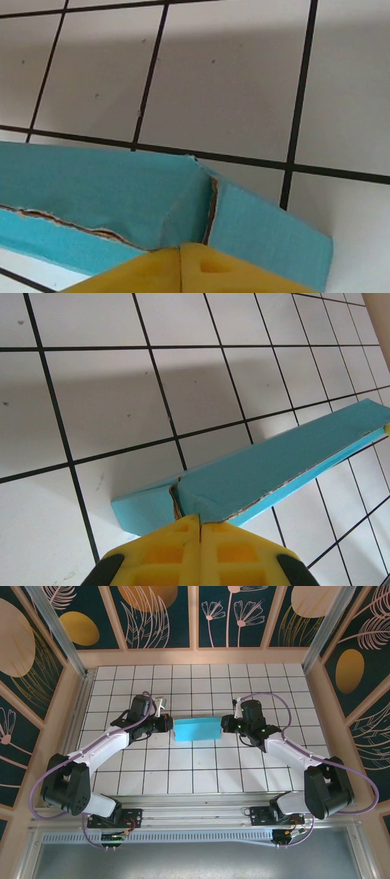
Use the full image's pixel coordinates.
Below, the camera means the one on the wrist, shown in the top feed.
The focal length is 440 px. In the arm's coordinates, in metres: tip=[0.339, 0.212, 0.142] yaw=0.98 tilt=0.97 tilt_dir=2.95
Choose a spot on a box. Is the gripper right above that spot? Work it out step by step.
Box: pixel (40, 184)
Going straight down, the gripper lands at: (307, 280)
Offset right in the picture ≈ -0.045 m
Offset up in the picture ≈ 0.024 m
Picture right, in the arm's axes = (cos(yaw), sin(yaw)) = (cos(0.98), sin(0.98)) = (0.557, 0.830)
Picture up, in the arm's axes = (-sin(yaw), cos(yaw)) = (-0.830, 0.557)
Move = offset right × picture right + offset up × picture up = -0.045 × (0.557, 0.830) + 0.024 × (-0.830, 0.557) = (-0.045, -0.024) m
Target = tip + move = (0.339, 0.212) + (-0.045, -0.024) = (0.294, 0.188) m
Length of the move = √((-0.045)² + (-0.024)²) = 0.051 m
Lined up (within 0.02 m)? 0.051 ≥ 0.02, so no
